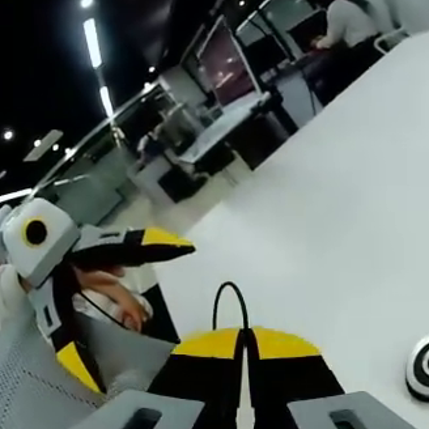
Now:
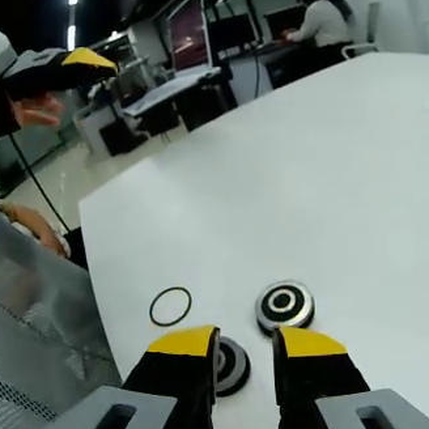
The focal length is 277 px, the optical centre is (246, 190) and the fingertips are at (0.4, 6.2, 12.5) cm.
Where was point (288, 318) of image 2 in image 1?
out of view
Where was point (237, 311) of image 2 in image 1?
[384, 376]
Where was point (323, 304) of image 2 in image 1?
out of view
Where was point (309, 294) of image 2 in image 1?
out of view
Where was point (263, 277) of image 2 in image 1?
[402, 331]
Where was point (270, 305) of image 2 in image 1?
[424, 368]
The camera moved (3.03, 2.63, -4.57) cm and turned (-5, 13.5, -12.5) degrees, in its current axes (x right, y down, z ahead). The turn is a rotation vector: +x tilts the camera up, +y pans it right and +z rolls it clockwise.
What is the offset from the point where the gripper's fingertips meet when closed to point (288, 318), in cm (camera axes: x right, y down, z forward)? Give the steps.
Same point in image 1: out of view, so can't triangulate
Estimated depth ~ 16.8 cm
Right of the camera ~ 2.7 cm
Down from the camera ~ 8.5 cm
From the fingertips = (right, down, depth) - fingertips = (2.7, 8.5, 16.8) - (0.4, 6.2, 12.5) = (2.3, 2.3, 4.3) cm
Between the fingers? no
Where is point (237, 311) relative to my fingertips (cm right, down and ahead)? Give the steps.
Same point in image 1: (384, 376)
Lens distortion: too large to triangulate
Estimated depth ~ 20.7 cm
Right of the camera ~ -0.8 cm
Down from the camera ~ 9.7 cm
From the fingertips = (right, down, depth) - fingertips = (-0.8, 9.7, 20.7) - (0.4, 6.2, 12.5) = (-1.2, 3.5, 8.2) cm
Between the fingers? no
